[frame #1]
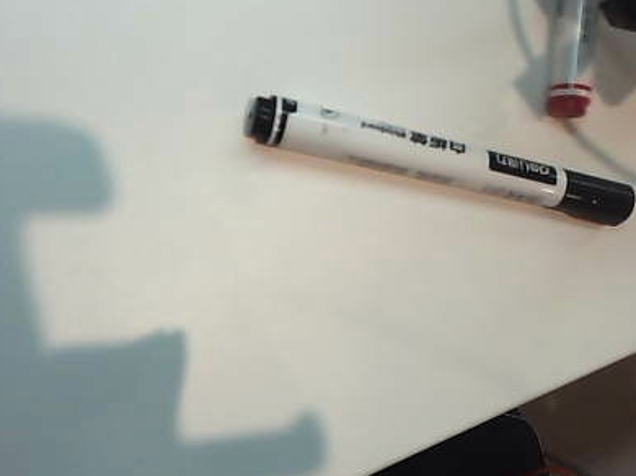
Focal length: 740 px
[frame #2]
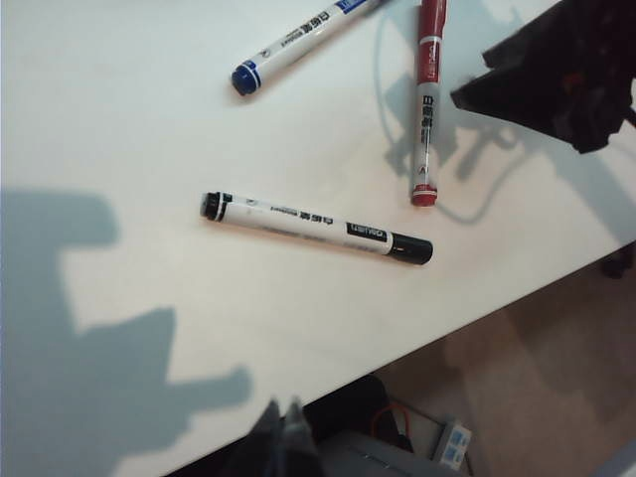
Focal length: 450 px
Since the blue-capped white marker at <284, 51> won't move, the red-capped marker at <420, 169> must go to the left in the image to meet it.
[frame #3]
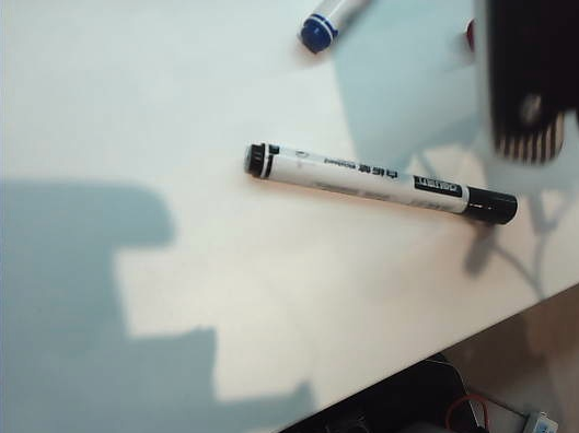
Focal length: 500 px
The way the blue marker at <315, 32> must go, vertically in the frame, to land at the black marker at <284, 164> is down.
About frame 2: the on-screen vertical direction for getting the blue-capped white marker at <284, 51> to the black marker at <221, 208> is down
